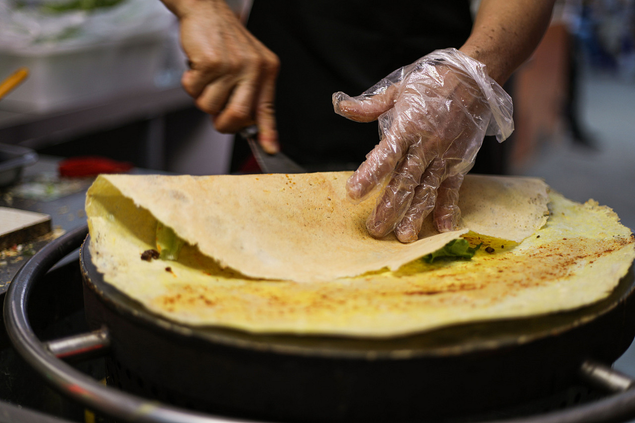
The longest visible dimension of the red object on counter is nine centimetres.
Side to side, the width of the transparent plastic glove is about thirteen centimetres.
The distance of the griddle handle at pixel (80, 345) from the transparent plastic glove at pixel (424, 139) is about thirty-one centimetres.
Measured from the camera, the farther of the red object on counter and the griddle handle at pixel (80, 345) is the red object on counter.
Measured end to end, the thin pancake at pixel (306, 219) is approximately thirty-six centimetres.
